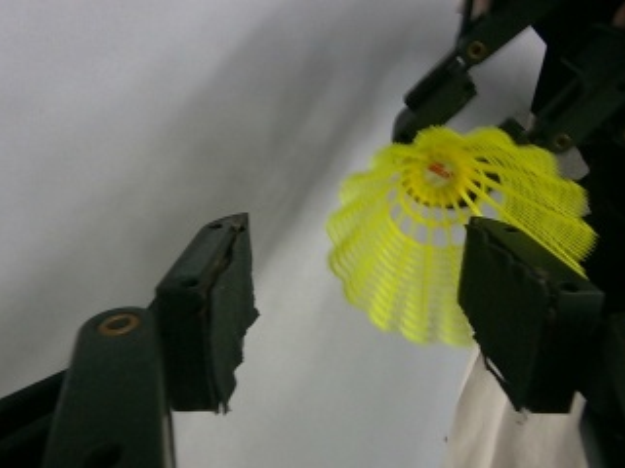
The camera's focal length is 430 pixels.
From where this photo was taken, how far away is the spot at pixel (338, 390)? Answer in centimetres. About 21.5 cm from the camera.
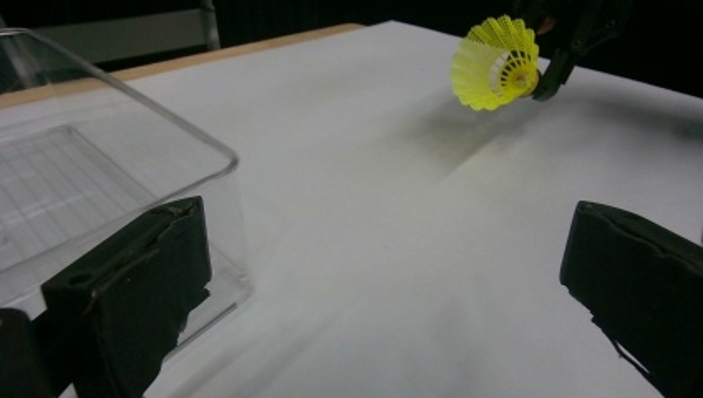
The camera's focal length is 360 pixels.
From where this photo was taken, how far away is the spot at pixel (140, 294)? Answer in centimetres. About 6.3 cm from the camera.
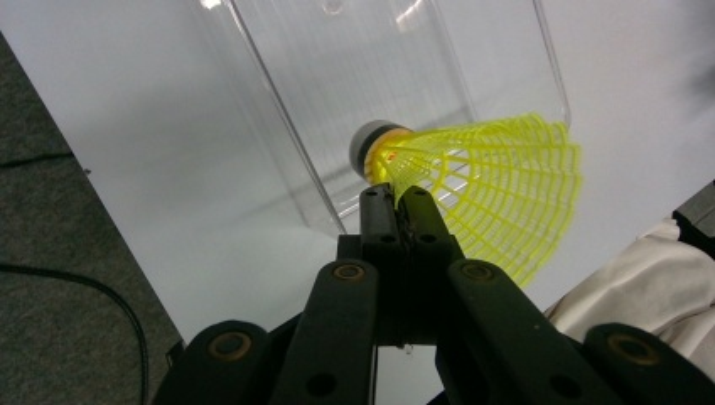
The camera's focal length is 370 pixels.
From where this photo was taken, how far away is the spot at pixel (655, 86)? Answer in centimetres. About 36.4 cm from the camera.
